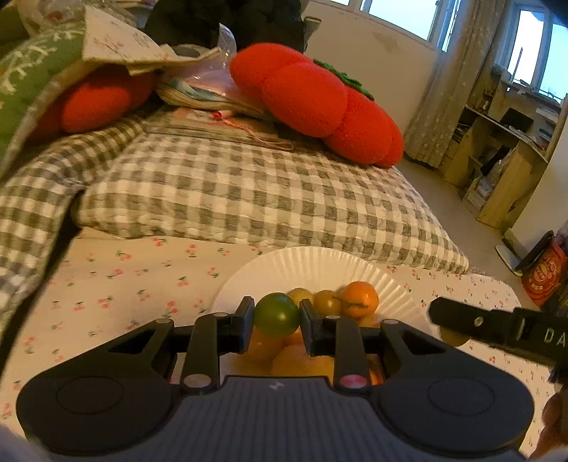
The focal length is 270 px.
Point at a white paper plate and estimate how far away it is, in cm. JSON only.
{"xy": [312, 268], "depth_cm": 26.9}
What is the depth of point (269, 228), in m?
0.310
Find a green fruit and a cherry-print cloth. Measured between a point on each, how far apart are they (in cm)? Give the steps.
Green fruit: at (277, 313), depth ~ 14.2 cm
Cherry-print cloth: at (109, 288), depth ~ 23.3 cm
Gap in the image plane ~ 17.3 cm
Depth gap = 23.3 - 14.2 = 9.1 cm
Straight-line distance = sqrt(gap in the image plane**2 + depth gap**2) = sqrt(17.3**2 + 9.1**2) = 19.5 cm
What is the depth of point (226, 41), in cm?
43.0
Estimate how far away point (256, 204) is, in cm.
30.5
